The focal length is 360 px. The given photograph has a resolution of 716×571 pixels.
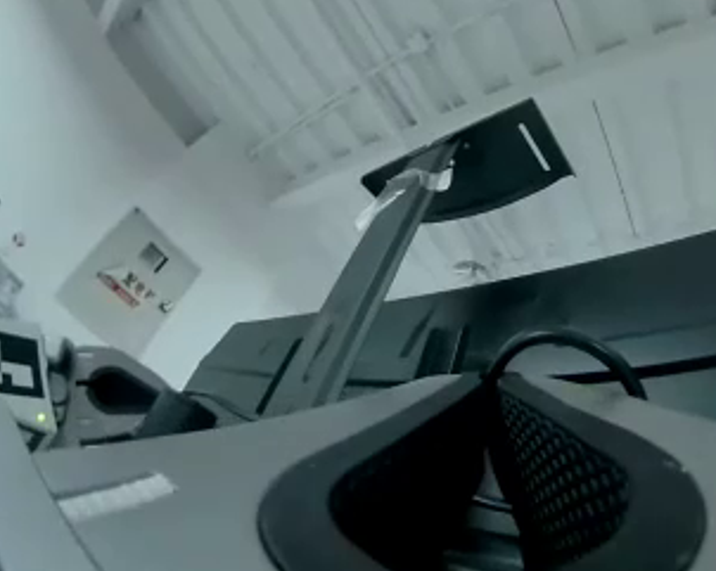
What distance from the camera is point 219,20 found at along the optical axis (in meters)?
1.60

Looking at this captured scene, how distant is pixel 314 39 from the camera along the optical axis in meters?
1.46

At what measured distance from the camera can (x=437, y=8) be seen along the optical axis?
1.10 meters

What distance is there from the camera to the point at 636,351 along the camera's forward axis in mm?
175

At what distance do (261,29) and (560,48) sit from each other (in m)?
1.41

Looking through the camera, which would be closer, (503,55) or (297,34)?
(503,55)

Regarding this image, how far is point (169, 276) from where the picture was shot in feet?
6.24

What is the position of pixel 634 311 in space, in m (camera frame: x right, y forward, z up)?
(0.180, 0.196, -0.027)

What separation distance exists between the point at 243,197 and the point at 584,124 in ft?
6.37

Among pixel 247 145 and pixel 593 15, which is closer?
pixel 593 15

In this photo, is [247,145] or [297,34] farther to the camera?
[247,145]

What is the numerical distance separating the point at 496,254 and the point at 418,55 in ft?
4.14

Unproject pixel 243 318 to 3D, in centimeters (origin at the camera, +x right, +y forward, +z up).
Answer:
(-65.4, 217.3, -19.5)

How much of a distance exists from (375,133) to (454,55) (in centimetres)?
61.3

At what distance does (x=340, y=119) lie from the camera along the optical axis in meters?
1.77

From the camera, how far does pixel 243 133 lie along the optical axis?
218.9 centimetres

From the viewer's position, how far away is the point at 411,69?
4.490 ft

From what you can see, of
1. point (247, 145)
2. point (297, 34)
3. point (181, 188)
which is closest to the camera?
point (297, 34)

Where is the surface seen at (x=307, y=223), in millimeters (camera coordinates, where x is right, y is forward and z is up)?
(-359, 2545, 413)

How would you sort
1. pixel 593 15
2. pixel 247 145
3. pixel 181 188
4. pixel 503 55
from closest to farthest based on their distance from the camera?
pixel 593 15
pixel 503 55
pixel 181 188
pixel 247 145

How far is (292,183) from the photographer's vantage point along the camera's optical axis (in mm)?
2267

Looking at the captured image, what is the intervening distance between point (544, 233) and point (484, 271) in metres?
0.48

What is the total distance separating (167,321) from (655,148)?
96.84 inches
